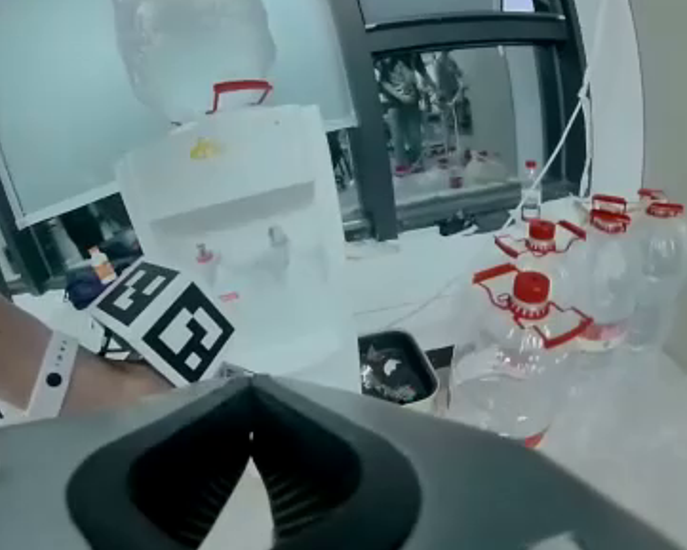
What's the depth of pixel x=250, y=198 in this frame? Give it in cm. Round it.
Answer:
approx. 36 cm
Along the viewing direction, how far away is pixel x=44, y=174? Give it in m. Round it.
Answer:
approx. 0.76 m
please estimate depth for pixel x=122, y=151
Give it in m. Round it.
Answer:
approx. 0.81 m
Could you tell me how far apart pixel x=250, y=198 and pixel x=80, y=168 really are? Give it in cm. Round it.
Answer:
approx. 108 cm
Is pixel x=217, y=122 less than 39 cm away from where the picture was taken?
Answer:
yes
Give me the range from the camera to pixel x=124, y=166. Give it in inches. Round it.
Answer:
approx. 11 in
